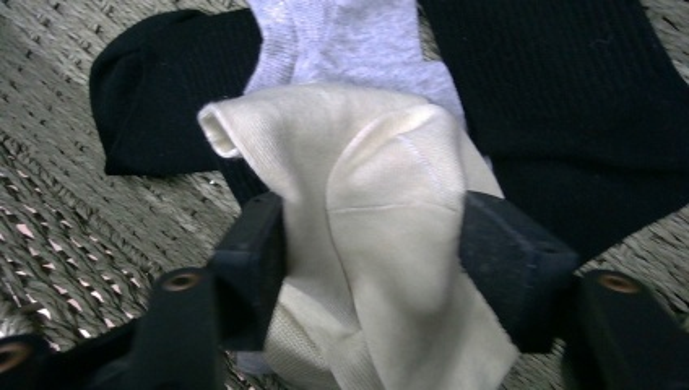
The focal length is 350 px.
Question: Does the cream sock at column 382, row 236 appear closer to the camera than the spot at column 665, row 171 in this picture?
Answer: yes

